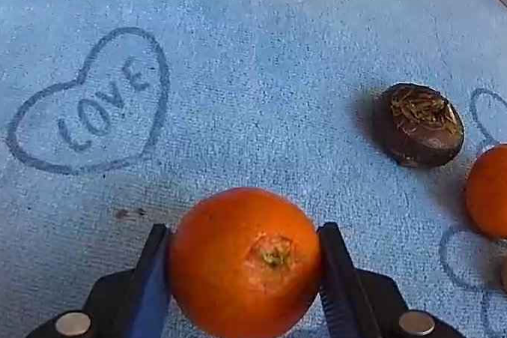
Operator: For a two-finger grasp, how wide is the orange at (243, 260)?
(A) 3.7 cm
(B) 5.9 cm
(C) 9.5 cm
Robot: A
